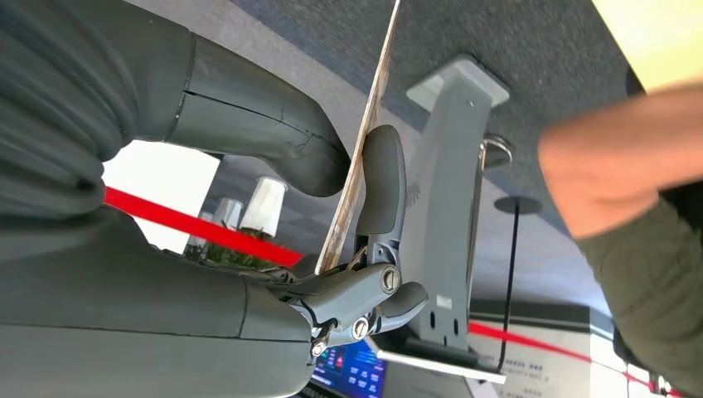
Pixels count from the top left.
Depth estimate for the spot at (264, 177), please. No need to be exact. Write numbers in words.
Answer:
five feet
